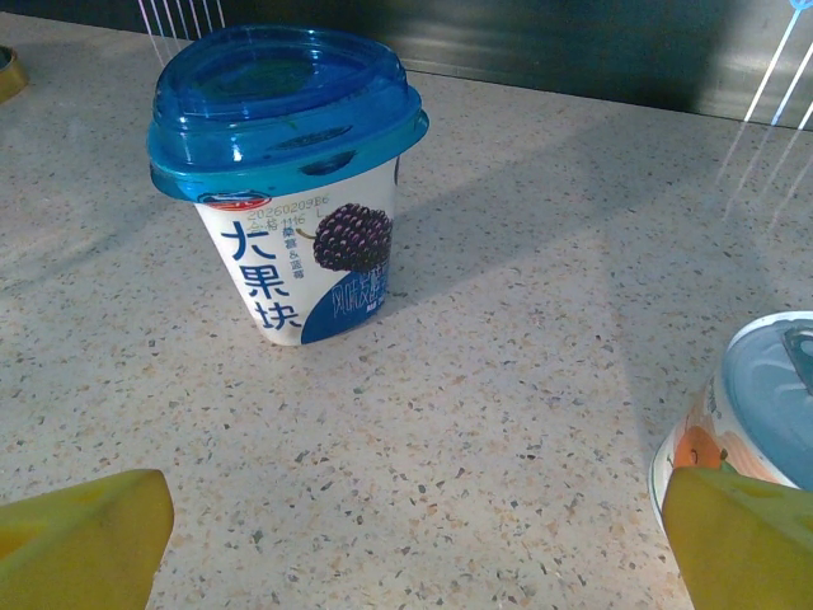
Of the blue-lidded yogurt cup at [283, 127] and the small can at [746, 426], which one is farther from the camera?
That's the blue-lidded yogurt cup.

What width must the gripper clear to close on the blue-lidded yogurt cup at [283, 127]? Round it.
About 9 cm, judging by the image.

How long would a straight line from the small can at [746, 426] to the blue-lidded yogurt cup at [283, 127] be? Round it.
Approximately 16 cm.

